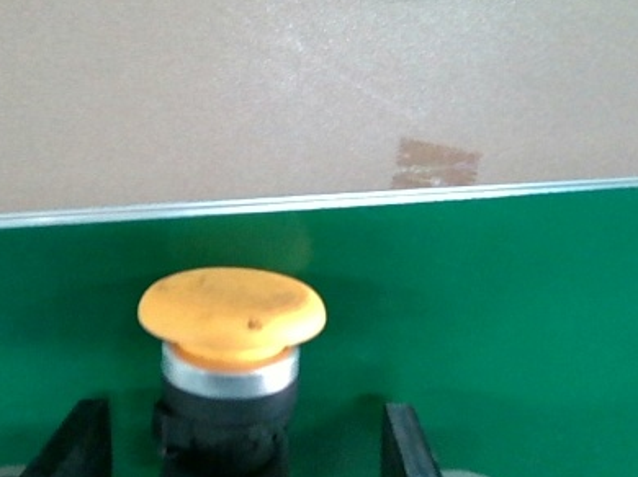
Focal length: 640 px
<question>From the wrist cam's point of view, where is the yellow-capped button at (x=231, y=317) relative to the gripper's aim, horizontally and vertically in centimetres?</question>
<answer>0.2 cm left / 3.9 cm up</answer>
